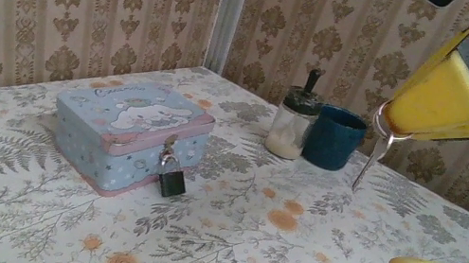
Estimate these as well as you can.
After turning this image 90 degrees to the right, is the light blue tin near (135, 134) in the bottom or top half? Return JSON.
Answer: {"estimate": "top"}
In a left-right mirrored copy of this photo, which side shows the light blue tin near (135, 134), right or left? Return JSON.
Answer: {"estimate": "right"}
